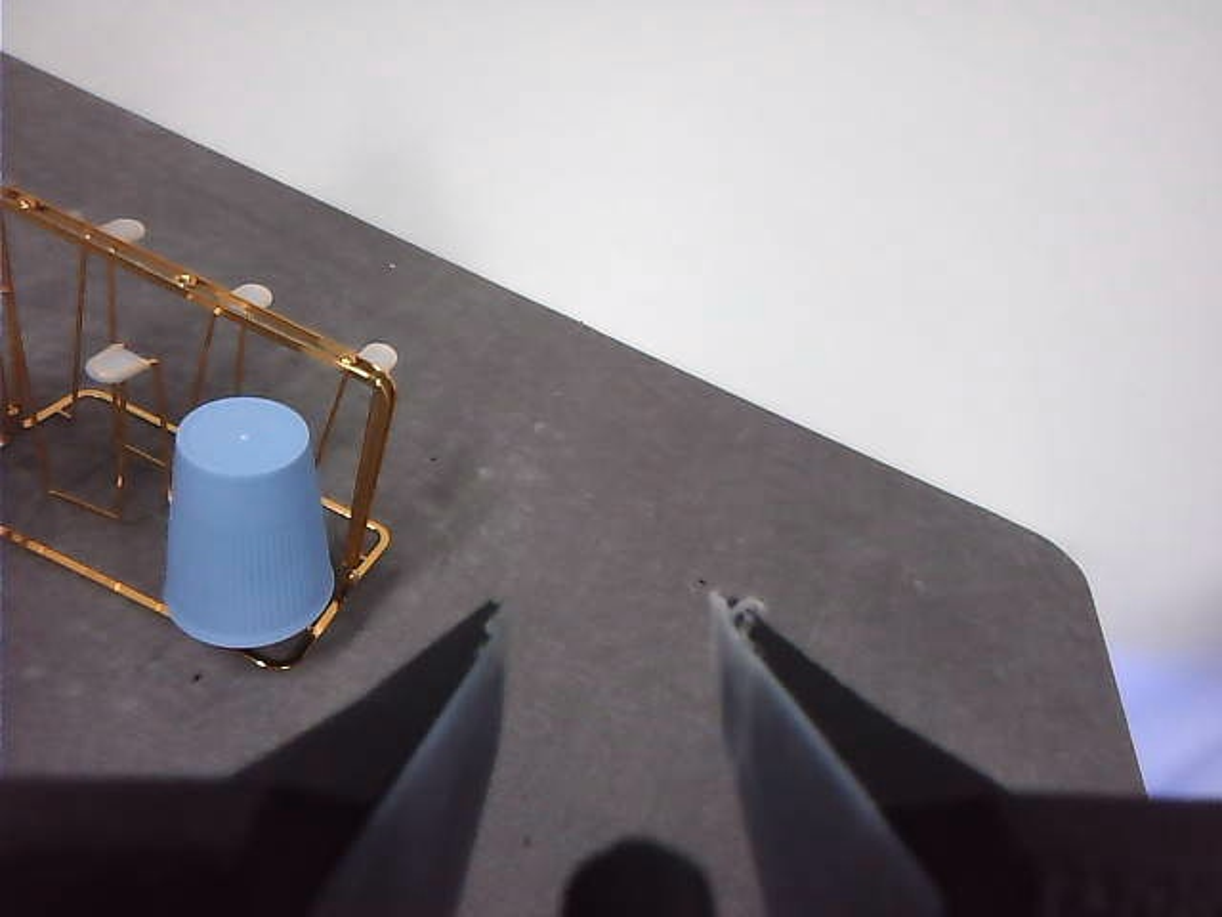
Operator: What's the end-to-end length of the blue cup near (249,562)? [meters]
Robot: 0.127
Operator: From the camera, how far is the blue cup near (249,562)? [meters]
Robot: 0.405
